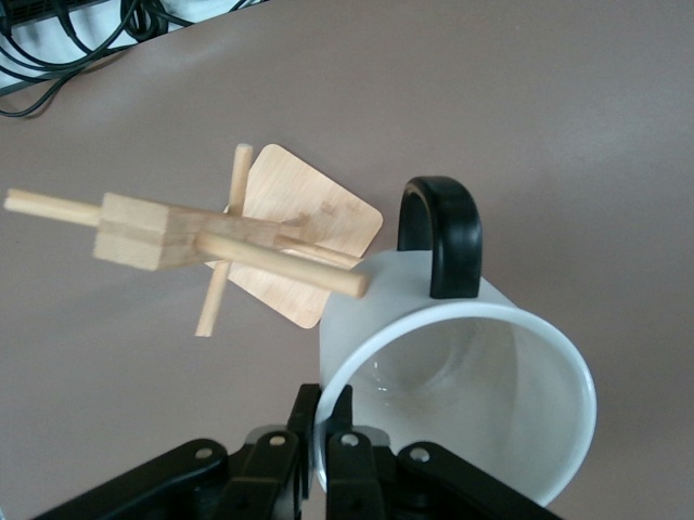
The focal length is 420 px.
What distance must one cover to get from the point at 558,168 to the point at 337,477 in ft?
1.576

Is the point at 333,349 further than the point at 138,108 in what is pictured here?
No

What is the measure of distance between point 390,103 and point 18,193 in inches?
15.36

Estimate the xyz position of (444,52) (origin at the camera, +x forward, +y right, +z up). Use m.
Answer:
(0.475, 0.106, 0.241)

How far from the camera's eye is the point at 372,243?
49.0cm

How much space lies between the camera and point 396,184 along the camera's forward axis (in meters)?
0.486

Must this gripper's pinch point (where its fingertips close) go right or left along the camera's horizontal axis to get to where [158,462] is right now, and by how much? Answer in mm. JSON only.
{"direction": "left", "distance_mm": 39}

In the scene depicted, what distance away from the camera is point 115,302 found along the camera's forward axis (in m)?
0.506

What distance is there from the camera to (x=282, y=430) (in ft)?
0.403

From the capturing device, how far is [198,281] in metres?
0.501

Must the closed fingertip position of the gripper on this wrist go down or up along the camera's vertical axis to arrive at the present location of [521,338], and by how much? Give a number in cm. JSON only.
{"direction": "up", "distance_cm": 3.2}

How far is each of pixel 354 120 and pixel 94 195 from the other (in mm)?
320

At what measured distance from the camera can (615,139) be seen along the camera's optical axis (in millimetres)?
475

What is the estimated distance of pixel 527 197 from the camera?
48.2 cm

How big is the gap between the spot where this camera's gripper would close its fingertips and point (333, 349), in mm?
35

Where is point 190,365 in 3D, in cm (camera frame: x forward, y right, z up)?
(50.8, -19.4, -12.3)

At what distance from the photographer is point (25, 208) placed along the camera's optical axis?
17.4 cm

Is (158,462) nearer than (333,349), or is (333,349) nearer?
(158,462)

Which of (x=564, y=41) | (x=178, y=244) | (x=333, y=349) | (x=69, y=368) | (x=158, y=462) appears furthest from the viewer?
(x=69, y=368)

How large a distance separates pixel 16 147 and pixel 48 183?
55 millimetres

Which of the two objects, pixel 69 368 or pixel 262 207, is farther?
pixel 69 368

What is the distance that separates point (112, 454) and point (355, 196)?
1.434ft

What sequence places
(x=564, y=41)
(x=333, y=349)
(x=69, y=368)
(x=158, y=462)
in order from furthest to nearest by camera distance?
(x=69, y=368) > (x=564, y=41) > (x=333, y=349) > (x=158, y=462)

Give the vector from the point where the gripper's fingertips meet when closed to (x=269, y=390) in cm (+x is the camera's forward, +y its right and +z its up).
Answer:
(34.3, -8.8, -9.0)

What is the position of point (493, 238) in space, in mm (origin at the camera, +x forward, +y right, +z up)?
(487, 166, 30)

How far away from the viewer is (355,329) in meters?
0.144

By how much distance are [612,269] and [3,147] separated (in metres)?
0.732
